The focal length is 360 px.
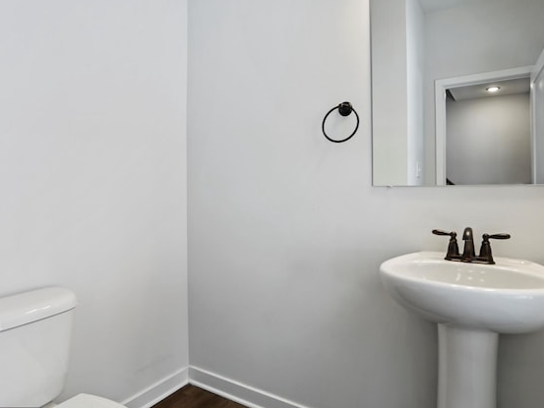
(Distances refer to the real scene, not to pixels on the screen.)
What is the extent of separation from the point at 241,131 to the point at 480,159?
1.09 metres

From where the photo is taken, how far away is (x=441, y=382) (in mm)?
1204

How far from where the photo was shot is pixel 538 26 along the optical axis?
1.19 m

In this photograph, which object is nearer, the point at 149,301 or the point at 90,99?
the point at 90,99

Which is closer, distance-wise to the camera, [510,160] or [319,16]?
[510,160]

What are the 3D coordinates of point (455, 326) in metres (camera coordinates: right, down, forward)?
(0.56, 0.37, 1.09)

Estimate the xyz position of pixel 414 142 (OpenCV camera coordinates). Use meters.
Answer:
(0.57, -0.25, 1.41)

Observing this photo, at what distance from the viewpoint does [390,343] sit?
1.47m

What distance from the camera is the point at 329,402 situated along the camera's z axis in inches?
63.9

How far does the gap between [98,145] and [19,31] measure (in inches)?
19.5

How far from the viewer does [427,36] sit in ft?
4.54

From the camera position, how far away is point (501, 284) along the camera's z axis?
114 centimetres

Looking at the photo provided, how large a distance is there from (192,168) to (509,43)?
155 cm

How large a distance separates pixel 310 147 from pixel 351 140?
0.20 metres

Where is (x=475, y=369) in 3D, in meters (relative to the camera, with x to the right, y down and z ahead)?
(0.63, 0.51, 1.11)

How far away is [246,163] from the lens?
182cm

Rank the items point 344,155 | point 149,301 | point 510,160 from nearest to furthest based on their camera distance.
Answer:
1. point 510,160
2. point 344,155
3. point 149,301

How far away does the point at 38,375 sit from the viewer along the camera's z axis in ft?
4.01

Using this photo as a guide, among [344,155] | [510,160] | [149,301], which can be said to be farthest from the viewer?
[149,301]

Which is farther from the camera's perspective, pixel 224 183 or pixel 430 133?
pixel 224 183

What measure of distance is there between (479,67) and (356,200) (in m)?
0.67

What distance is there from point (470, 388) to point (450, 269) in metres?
0.37

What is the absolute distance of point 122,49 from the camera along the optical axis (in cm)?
170
